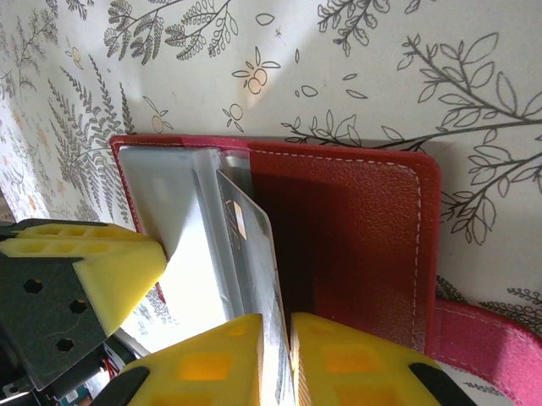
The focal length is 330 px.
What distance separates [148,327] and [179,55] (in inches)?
9.00

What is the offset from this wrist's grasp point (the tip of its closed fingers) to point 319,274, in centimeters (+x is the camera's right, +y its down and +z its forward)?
(1.3, -1.3, 1.1)

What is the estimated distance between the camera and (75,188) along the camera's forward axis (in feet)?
0.85

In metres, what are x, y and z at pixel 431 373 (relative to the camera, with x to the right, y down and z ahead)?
(0.029, 0.031, 0.059)

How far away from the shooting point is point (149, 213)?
0.16 m

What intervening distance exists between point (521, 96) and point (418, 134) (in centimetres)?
2.0

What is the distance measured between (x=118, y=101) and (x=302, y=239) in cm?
12.1

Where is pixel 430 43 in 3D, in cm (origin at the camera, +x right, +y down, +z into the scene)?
(3.3, -3.3, 6.8)

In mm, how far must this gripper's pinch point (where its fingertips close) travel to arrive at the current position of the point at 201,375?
29

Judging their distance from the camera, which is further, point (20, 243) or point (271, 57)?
point (20, 243)

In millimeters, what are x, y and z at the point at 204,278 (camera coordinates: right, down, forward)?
(-30, 34, 146)

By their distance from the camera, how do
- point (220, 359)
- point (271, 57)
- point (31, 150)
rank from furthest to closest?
point (31, 150) → point (271, 57) → point (220, 359)

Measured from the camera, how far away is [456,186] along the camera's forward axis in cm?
7.5

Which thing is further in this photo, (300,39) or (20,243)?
(20,243)

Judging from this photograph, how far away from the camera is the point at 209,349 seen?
0.07 meters

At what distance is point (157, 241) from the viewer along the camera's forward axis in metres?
0.16

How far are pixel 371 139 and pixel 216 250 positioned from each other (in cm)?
7.5

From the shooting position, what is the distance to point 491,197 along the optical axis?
0.07 meters

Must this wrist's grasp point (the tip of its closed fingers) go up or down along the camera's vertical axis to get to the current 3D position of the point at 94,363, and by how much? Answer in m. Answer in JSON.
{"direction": "down", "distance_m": 0.156}

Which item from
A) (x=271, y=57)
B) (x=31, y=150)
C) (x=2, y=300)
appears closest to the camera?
(x=271, y=57)

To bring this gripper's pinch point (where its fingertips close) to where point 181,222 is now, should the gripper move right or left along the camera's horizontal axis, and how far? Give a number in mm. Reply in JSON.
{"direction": "left", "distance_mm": 40}

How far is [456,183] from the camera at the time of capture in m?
0.07

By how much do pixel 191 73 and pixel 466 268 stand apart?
107mm

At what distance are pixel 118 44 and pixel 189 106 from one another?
0.165ft

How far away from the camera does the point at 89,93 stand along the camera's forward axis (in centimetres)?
18.1

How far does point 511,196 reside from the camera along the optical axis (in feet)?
0.22
